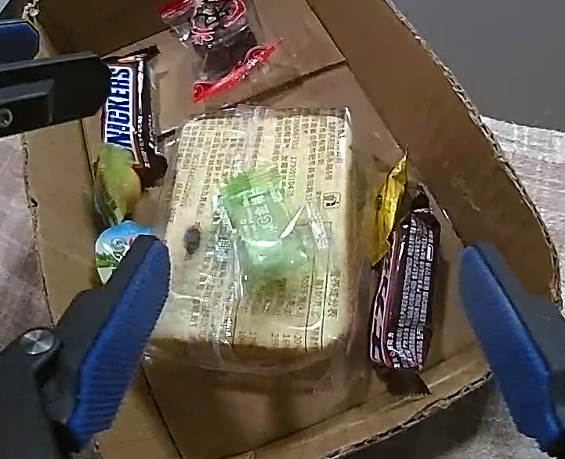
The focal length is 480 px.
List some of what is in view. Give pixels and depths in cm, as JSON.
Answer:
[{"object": "large cracker pack", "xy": [265, 291], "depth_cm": 17.7}, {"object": "small green candy packet", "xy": [266, 233], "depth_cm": 17.9}]

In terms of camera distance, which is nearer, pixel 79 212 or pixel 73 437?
pixel 73 437

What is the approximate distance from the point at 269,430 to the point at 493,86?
30.59 inches

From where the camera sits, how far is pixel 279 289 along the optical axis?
17.7 centimetres

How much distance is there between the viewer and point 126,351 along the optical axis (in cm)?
9.5

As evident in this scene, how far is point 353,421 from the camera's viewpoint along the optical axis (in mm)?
174

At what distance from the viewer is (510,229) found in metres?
0.168

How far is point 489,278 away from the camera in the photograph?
0.328ft

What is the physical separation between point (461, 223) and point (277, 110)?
9.6cm

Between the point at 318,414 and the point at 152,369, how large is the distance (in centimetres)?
7.6

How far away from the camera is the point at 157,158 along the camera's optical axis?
0.774ft

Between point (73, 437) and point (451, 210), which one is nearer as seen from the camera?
point (73, 437)

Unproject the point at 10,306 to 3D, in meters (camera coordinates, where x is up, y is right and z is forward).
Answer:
(-0.050, -0.149, 0.236)

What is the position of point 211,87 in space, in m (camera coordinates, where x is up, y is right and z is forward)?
(0.071, -0.037, 0.234)

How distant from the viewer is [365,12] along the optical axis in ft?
0.691

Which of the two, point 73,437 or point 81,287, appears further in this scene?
point 81,287

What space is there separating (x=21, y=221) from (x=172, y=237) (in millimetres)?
119

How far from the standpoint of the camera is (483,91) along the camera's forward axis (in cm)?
80.5
